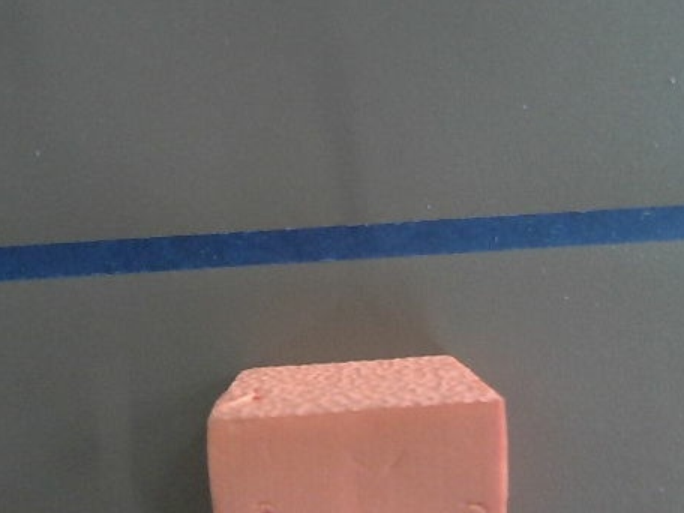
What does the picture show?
A salmon-pink, block-shaped piece at the bottom edge in front of a grey surface crossed by a blue strip.
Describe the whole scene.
A plain grey surface with a few tiny pale specks fills most of the view. A blue strip that looks like tape runs across it from left to right, tilting slightly upward. At the bottom edge is a salmon-pink, block-shaped piece with a rough-textured face, partly cut off by the frame.
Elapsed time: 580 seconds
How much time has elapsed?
580 seconds have elapsed.
How far apart are the orange block at <360, 473> and the surface at <42, 510> in real space, point to point? Use cm. Return JSON.
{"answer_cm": 10.8}
